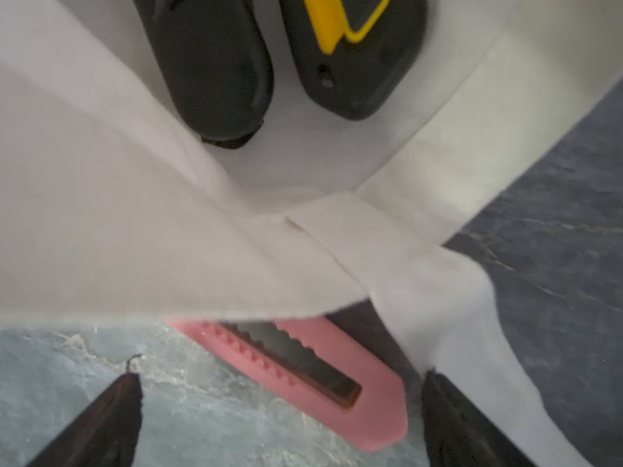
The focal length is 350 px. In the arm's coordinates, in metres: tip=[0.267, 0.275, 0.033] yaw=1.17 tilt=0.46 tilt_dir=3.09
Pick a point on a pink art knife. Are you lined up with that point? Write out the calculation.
Pink art knife: pixel (322, 387)
Where the gripper would land: (285, 374)
Offset right in the image ≈ 0.012 m
Offset up in the image ≈ -0.005 m
Image right, in the arm's axes = (cos(yaw), sin(yaw)) = (cos(1.17), sin(1.17)) = (0.390, 0.921)
Image up, in the arm's axes = (-sin(yaw), cos(yaw)) = (-0.921, 0.390)
Move = offset right × image right + offset up × image up = 0.012 × (0.390, 0.921) + (-0.005) × (-0.921, 0.390) = (0.009, 0.009) m
Target = tip + move = (0.267, 0.275) + (0.009, 0.009) = (0.276, 0.284) m
Distance to move = √(0.009² + 0.009²) = 0.013 m
Lined up (within 0.02 m)? 0.013 < 0.02, so yes
